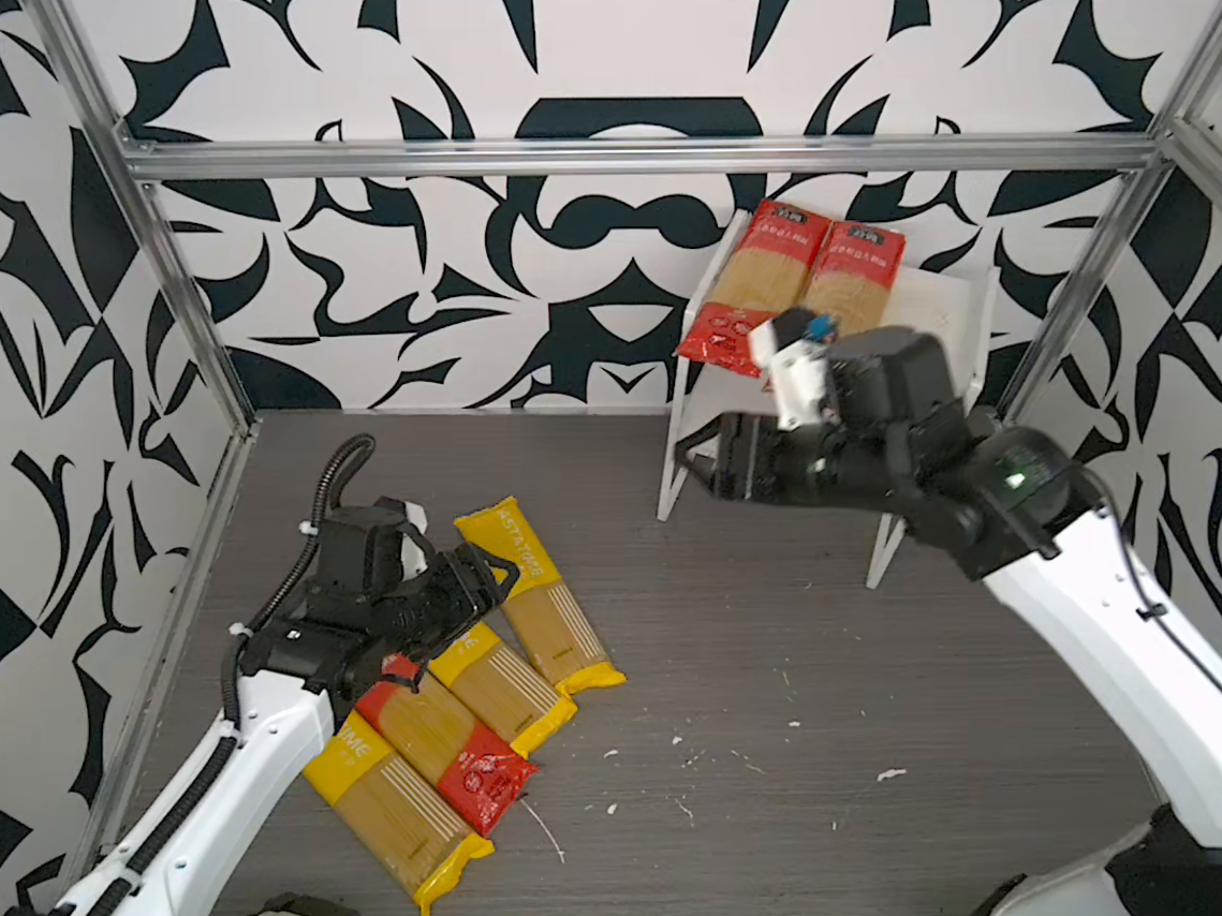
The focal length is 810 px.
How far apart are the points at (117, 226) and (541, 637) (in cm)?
72.4
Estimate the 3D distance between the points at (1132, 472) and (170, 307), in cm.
126.6
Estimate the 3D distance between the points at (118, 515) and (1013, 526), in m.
0.953
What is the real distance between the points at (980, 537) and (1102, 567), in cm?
6.2
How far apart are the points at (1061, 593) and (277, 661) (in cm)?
49.1
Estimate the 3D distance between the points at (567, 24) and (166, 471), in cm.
75.0
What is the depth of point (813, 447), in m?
0.568
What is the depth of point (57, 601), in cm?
86.9
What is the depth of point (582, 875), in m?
0.827
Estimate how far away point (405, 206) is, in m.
1.021
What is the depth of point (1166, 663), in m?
0.426
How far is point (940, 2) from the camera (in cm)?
85.0
